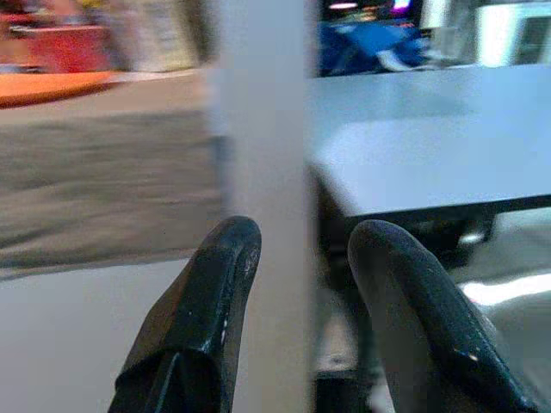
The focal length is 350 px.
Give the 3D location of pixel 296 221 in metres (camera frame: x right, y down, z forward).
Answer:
(0.019, 0.019, 0.431)

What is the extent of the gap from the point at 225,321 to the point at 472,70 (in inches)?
41.96

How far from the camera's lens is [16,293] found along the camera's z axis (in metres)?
0.442

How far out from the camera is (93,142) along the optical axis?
0.343 meters

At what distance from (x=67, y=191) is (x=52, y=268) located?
123mm

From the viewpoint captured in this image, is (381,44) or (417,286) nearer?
(417,286)

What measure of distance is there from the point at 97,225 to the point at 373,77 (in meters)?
0.753

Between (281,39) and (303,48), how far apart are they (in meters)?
0.023

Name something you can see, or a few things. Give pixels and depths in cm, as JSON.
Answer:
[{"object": "white post", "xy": [263, 172], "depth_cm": 39.0}]

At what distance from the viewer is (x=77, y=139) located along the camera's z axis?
0.340 m

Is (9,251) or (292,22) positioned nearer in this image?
(292,22)

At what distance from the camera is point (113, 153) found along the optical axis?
35.1 cm

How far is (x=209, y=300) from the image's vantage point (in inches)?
2.50

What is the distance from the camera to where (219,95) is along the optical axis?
13.47 inches

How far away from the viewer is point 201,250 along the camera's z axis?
78mm

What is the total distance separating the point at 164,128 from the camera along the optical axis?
0.346m

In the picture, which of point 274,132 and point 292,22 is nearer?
point 292,22

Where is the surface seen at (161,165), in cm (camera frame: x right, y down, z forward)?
(-12.6, -4.3, 36.4)
